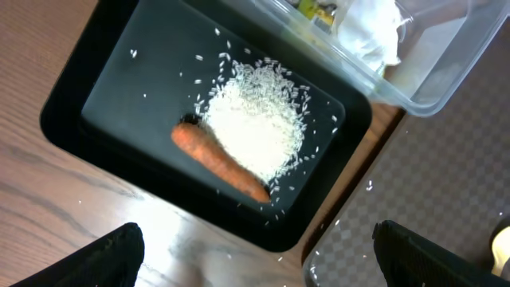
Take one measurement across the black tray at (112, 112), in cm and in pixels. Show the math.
True span ~ 27.2 cm
Opposite edges: (78, 43), (339, 173)
Span in the image = sqrt((339 - 78)**2 + (173 - 43)**2) = 292 px
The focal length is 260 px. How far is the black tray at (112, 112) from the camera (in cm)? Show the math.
Distance from the camera = focal length * true span / span in the image = 260 * 27.2 / 292 = 24.2 cm
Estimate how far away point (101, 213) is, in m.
0.282
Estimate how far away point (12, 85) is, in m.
0.253
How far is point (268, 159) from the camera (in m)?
0.290
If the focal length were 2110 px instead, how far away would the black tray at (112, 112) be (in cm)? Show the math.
Distance from the camera = focal length * true span / span in the image = 2110 * 27.2 / 292 = 196.5 cm
